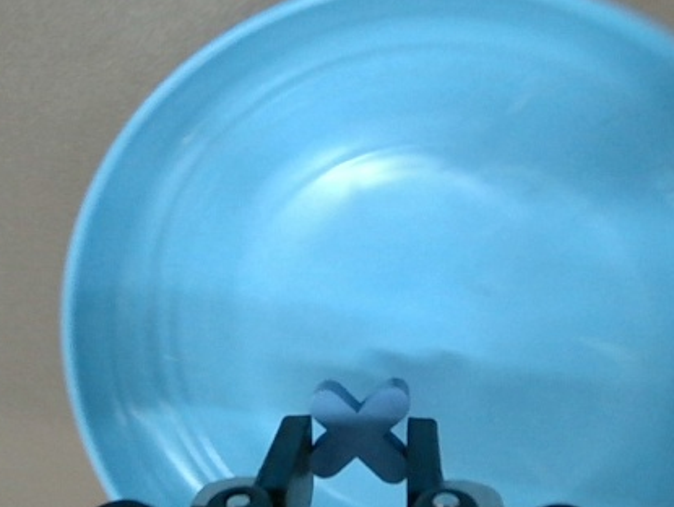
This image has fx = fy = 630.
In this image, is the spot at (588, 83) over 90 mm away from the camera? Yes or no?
Yes
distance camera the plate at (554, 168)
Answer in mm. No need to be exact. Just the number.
160
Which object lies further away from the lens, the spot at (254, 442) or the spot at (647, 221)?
spot at (254, 442)
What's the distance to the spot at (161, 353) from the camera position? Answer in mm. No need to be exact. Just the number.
192
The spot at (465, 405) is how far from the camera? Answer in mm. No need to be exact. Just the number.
184
